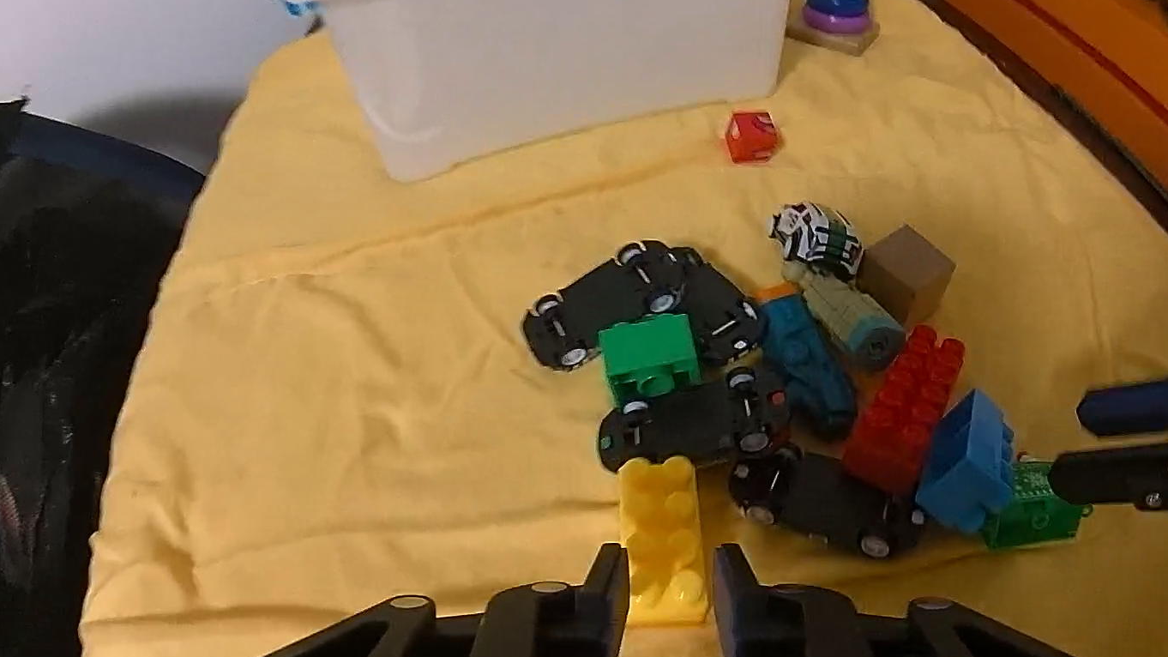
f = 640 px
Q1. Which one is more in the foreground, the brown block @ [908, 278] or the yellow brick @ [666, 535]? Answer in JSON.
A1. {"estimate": "yellow brick"}

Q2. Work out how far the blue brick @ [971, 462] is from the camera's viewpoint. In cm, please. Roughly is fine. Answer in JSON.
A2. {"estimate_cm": 18}

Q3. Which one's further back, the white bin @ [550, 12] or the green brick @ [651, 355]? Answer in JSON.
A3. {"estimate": "white bin"}

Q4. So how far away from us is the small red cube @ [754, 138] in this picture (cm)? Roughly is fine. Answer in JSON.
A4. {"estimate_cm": 30}

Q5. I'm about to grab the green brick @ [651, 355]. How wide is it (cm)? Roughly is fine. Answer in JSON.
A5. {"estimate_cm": 3}

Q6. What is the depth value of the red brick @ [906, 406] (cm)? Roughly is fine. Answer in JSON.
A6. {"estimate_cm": 20}

